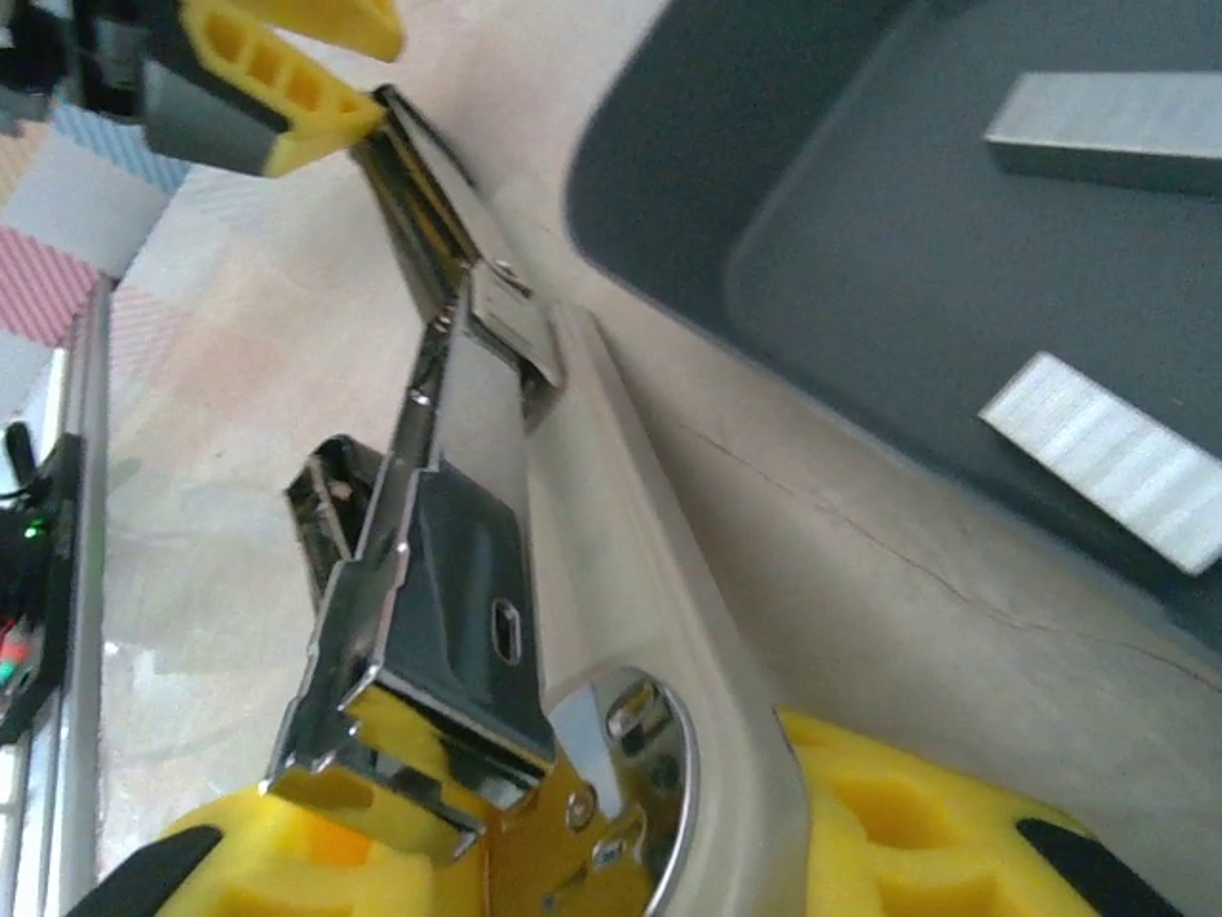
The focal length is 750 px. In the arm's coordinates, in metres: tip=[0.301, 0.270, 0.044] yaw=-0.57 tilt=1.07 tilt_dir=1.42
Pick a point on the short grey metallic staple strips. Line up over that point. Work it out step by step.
Short grey metallic staple strips: pixel (1108, 469)
Where the gripper would land: (614, 744)
Error right in the picture ≈ 0.059 m
Error up in the picture ≈ 0.029 m
Picture right, in the arm's axes = (cos(yaw), sin(yaw)) = (cos(-0.57), sin(-0.57)) = (0.842, -0.540)
Picture up, in the arm's axes = (-sin(yaw), cos(yaw)) = (0.540, 0.842)
Move = error right × picture right + error up × picture up = 0.059 × (0.842, -0.540) + 0.029 × (0.540, 0.842) = (0.065, -0.007) m
New position = tip + move = (0.301, 0.270) + (0.065, -0.007) = (0.366, 0.263) m
Length of the move = √(0.065² + (-0.007)²) = 0.065 m
Lined up to begin with (within 0.02 m)? 0.065 ≥ 0.02, so no
